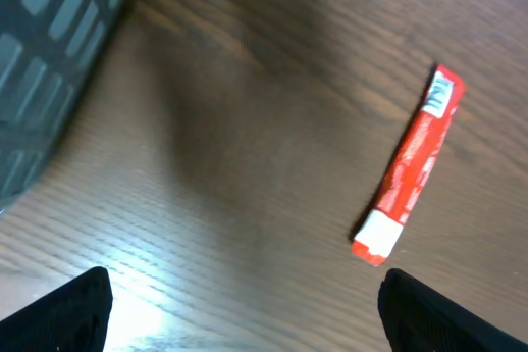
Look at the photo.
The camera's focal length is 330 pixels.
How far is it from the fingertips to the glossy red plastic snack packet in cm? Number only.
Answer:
19.0
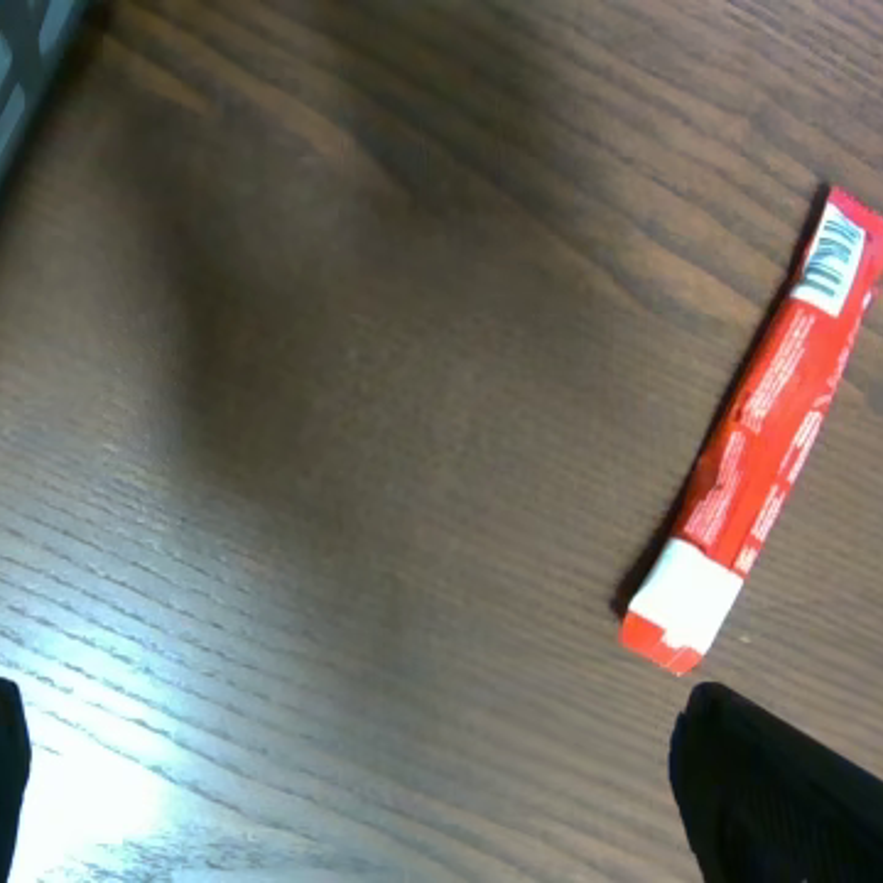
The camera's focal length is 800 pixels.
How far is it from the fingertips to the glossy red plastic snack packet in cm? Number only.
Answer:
19.2
